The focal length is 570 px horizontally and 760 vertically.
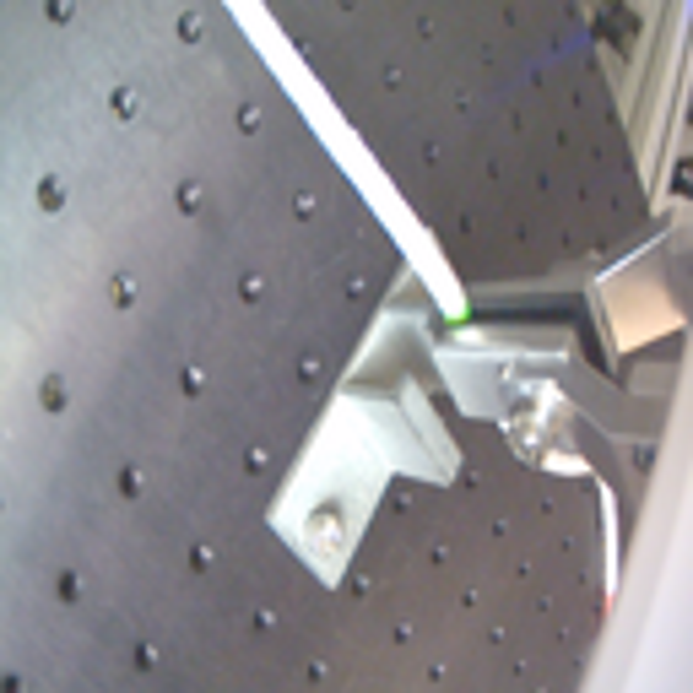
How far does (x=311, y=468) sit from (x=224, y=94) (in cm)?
7.8

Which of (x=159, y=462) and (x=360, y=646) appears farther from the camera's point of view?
(x=360, y=646)

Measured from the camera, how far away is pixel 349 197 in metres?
0.16

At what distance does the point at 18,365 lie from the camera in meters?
0.11

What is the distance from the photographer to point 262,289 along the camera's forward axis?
147 millimetres

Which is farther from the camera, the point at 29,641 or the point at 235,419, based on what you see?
the point at 235,419

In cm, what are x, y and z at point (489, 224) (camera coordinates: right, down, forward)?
(5.4, -3.3, 20.2)

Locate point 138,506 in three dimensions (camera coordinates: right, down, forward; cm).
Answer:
(-4.8, 2.9, 12.7)

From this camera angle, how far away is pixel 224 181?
0.459ft

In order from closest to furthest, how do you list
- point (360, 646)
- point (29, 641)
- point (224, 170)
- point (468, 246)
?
point (29, 641)
point (224, 170)
point (360, 646)
point (468, 246)

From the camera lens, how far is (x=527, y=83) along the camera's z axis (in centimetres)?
21.8

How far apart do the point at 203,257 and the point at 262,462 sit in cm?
4.3

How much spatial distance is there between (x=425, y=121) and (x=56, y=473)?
137 millimetres

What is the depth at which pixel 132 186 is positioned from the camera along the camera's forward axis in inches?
4.96

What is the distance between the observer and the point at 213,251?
139 millimetres

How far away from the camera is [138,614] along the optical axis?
0.416 feet

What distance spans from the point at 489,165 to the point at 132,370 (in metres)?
0.14

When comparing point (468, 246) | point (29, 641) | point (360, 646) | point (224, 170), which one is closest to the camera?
point (29, 641)

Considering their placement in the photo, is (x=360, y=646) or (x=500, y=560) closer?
(x=360, y=646)

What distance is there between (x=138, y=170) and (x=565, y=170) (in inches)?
7.24

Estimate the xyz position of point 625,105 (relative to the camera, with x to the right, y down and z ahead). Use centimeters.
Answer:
(19.5, -12.4, 34.7)

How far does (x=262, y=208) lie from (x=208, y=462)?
0.05m

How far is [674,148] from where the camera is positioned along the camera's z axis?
1.133 ft
